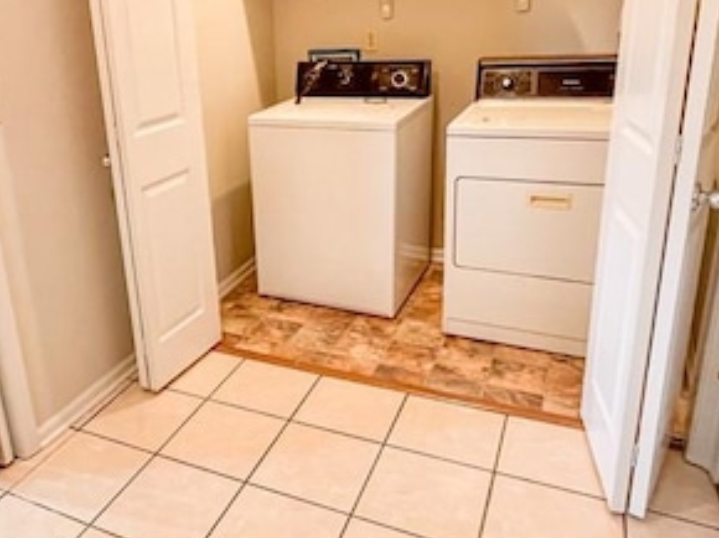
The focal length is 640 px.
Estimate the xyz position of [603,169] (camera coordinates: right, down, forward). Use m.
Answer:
(0.78, -0.35, 2.32)

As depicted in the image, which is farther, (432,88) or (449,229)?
(432,88)

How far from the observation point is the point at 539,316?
8.48 ft

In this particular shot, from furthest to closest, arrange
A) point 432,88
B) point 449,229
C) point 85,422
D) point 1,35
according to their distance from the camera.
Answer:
point 432,88 → point 449,229 → point 85,422 → point 1,35

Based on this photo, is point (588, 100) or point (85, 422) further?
point (588, 100)

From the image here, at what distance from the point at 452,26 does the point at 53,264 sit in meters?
2.06

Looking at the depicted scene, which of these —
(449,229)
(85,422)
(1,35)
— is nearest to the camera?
(1,35)

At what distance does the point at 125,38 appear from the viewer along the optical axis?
180 centimetres

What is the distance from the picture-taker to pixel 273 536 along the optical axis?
1723 mm

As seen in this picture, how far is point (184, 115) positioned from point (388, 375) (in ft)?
3.91

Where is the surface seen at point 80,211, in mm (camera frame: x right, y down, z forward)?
(-938, -191, 1976)

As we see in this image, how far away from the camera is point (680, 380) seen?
2239 millimetres

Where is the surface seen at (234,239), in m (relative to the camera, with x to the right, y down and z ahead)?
(-0.64, -0.15, 3.07)

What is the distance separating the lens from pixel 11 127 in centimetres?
164

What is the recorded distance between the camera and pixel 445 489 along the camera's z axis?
1.92m

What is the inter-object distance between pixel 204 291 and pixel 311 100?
108cm

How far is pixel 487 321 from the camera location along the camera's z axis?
265 centimetres

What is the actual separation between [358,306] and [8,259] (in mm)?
1522

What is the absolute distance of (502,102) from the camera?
2764mm

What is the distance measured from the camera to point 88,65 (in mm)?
1900

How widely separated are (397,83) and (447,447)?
1608 mm

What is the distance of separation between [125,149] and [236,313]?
1.14 m

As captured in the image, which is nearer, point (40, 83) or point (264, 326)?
point (40, 83)
